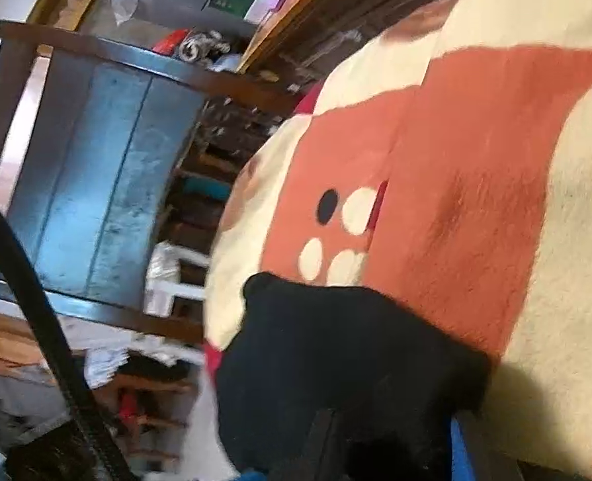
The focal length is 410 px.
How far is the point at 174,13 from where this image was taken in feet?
7.53

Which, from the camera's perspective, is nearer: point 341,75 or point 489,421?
point 489,421

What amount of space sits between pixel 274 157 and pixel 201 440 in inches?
89.59

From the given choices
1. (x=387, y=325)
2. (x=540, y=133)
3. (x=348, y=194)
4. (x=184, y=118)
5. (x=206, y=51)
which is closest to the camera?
(x=540, y=133)

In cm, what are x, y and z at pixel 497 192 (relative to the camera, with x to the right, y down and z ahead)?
(7.0, -1.9, 13.1)

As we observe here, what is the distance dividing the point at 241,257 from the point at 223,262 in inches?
1.20

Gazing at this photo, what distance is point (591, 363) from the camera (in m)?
0.09

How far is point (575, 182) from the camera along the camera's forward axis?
0.10 meters

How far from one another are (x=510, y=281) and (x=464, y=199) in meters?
0.04

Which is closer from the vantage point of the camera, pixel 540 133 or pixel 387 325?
pixel 540 133

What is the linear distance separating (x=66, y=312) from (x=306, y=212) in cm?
37.0

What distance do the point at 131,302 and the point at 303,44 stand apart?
95.1cm

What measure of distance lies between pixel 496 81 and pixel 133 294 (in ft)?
1.57

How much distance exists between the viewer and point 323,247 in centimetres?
28.6

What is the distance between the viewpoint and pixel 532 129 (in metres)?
0.12

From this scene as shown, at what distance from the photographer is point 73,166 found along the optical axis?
0.50 m

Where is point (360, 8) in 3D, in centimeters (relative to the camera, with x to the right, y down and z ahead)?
(11.6, -55.1, 84.0)

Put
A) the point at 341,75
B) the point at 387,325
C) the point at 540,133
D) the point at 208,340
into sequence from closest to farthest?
the point at 540,133 < the point at 387,325 < the point at 341,75 < the point at 208,340

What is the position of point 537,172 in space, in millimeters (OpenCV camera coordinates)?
(77, -26, 117)

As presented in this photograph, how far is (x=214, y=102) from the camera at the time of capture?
0.51 metres

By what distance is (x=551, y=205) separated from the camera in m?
0.11

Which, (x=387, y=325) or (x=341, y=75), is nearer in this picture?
(x=387, y=325)

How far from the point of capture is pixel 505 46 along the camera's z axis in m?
0.15
